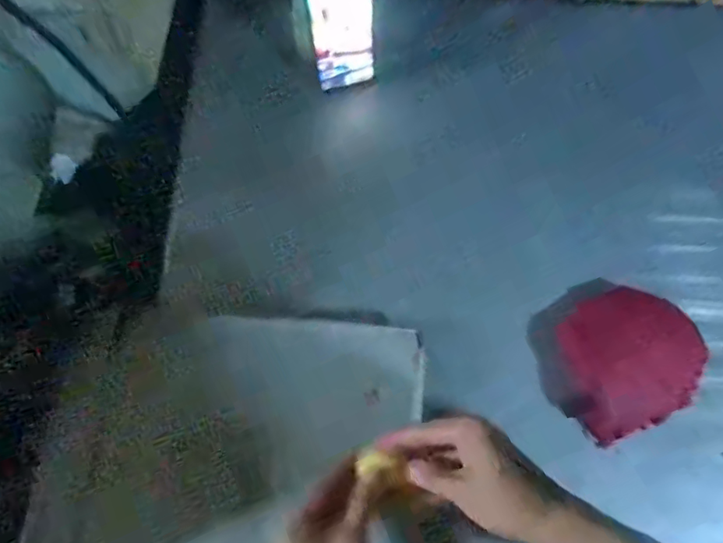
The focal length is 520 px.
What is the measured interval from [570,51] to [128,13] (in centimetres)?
63.6

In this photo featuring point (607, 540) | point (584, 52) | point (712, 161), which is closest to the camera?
point (607, 540)

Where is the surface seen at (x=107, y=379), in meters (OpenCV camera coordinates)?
(-0.276, 0.117, 0.571)

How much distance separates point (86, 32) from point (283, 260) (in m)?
0.39

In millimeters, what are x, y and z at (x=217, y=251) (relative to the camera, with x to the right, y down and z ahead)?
(-192, -27, 699)

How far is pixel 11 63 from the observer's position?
614 millimetres

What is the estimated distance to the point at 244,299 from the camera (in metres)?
0.72

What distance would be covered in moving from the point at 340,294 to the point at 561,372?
336 millimetres

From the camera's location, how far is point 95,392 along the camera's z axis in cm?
56.2

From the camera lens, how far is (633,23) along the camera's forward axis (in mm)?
780

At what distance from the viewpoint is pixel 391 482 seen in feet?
1.50

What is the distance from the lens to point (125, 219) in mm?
638

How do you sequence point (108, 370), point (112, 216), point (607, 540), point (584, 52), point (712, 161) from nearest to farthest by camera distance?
point (607, 540) < point (108, 370) < point (112, 216) < point (712, 161) < point (584, 52)

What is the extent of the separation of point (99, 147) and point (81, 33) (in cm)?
15.3

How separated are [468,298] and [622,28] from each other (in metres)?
0.47

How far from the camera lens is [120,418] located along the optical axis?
557 mm

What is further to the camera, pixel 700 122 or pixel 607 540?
pixel 700 122

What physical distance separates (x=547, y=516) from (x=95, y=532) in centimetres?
42.3

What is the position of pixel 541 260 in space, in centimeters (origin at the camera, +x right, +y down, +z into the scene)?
(27.8, -1.8, 80.9)

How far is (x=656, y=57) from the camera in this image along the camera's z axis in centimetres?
73.7

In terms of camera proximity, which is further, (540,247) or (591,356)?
(540,247)

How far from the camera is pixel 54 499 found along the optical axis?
1.704 ft

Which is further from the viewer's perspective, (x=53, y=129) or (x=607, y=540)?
(x=53, y=129)
